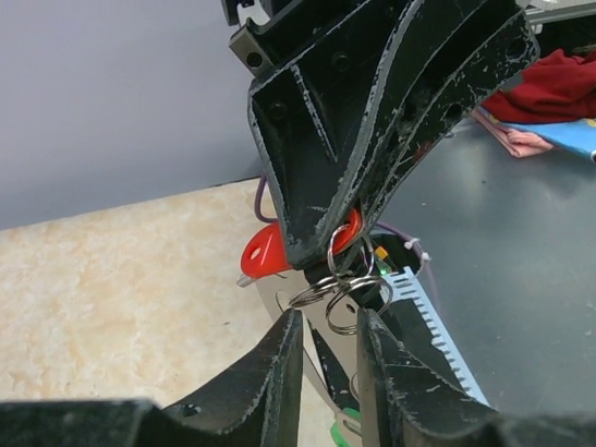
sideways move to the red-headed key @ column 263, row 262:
Left by 2.3 cm
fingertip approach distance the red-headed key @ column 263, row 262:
2.1 cm
